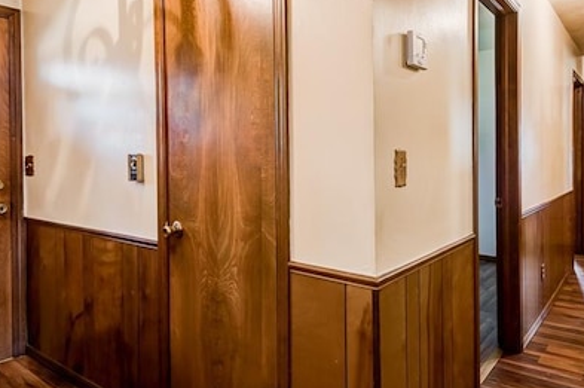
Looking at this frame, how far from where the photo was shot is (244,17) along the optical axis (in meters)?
1.64

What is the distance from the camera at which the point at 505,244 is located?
8.70 feet

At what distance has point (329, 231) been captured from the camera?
57.4 inches

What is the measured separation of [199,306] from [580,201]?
16.6 feet

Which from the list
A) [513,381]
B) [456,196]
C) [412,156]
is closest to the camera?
[412,156]

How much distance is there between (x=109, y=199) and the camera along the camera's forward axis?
2386 millimetres

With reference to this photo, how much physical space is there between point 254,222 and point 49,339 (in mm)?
1900

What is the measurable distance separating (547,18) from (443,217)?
100 inches

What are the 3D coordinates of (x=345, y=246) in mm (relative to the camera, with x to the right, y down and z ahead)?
(175, 162, 1421)

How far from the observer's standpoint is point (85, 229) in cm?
254

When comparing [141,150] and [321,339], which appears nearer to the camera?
[321,339]

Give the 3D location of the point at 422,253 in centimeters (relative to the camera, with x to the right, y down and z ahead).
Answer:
(49, 22, 162)

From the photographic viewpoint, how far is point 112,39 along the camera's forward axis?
228 cm

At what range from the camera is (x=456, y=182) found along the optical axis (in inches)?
74.5

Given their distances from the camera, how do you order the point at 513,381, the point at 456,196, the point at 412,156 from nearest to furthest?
the point at 412,156 < the point at 456,196 < the point at 513,381

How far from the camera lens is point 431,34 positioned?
1640 mm

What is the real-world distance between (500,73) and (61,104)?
258 cm

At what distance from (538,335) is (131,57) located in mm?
3071

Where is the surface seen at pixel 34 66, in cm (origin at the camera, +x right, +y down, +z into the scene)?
(-155, -79, 286)

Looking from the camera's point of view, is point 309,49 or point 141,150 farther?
point 141,150

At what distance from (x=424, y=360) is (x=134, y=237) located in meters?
1.43

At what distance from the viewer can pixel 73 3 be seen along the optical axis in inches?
99.1

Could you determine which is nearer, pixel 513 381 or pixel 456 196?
pixel 456 196
